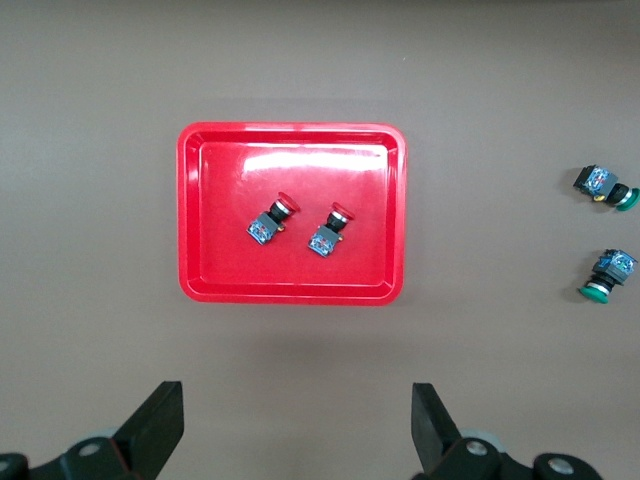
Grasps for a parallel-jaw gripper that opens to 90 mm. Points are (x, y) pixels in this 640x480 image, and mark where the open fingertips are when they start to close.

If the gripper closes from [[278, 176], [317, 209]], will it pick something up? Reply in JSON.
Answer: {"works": false, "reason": "misses"}

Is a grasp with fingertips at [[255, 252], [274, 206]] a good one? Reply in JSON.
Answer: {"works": false, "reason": "finger_hits_object"}

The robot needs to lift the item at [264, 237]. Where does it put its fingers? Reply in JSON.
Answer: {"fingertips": [[262, 206], [288, 234]]}

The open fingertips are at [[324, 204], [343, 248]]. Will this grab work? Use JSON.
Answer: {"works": true}

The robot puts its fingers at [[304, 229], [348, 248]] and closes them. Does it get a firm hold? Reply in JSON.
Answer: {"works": true}

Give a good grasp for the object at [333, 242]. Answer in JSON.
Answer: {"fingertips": [[315, 220], [348, 241]]}

